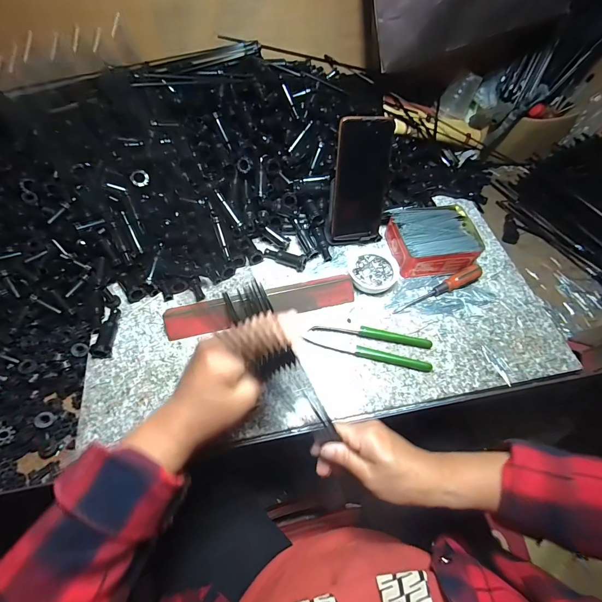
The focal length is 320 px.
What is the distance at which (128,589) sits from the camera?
16.78 inches

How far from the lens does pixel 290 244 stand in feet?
1.733

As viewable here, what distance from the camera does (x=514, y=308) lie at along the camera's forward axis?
48.1 cm

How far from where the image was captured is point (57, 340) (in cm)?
41.2

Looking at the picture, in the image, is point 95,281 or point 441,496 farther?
point 95,281

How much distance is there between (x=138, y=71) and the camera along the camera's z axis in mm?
543

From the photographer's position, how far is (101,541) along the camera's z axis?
0.220m

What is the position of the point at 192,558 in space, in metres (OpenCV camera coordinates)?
(-0.169, 0.400, 0.501)

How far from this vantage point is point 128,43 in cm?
52.0

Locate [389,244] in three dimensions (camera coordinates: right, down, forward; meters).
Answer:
(0.146, -0.093, 0.532)

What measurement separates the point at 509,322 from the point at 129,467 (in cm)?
49.5

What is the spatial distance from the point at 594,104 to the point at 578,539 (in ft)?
2.569

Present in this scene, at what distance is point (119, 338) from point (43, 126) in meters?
0.408

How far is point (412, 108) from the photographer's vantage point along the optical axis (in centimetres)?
61.1

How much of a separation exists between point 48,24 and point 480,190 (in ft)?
2.579

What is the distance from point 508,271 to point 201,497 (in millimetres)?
638

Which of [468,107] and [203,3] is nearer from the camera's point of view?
[203,3]

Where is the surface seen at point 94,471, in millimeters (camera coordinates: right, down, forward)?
(-147, 122, 230)

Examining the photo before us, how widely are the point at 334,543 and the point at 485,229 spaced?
0.533m

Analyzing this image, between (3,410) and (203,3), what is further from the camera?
(203,3)

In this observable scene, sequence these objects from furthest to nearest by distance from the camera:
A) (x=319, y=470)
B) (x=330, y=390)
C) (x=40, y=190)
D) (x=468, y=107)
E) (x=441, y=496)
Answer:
(x=468, y=107), (x=40, y=190), (x=330, y=390), (x=319, y=470), (x=441, y=496)

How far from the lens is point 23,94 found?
0.554 metres

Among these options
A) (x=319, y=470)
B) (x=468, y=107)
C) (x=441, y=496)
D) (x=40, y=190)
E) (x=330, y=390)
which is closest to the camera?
(x=441, y=496)
